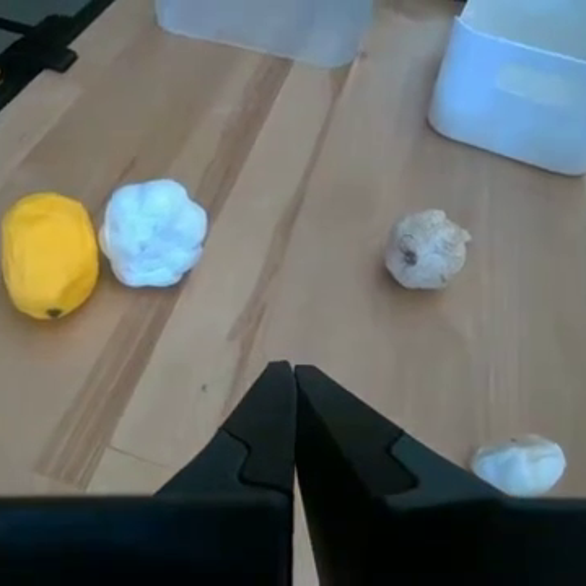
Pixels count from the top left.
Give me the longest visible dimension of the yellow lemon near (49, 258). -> 6.4 cm
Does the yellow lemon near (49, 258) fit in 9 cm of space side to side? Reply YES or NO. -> YES
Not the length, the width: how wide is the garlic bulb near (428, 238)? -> 4.2 cm
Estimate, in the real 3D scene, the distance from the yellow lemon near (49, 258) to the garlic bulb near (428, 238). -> 19.4 cm
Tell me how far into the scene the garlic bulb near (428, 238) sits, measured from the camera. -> 28.1 cm
